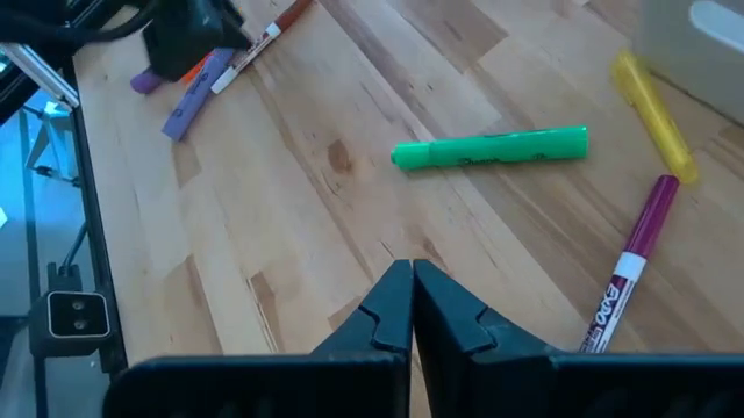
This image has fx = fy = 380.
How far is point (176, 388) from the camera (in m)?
0.04
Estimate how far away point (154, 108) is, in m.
0.42
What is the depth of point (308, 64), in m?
0.34
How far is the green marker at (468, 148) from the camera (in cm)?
23.3
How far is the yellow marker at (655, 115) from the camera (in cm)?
22.4
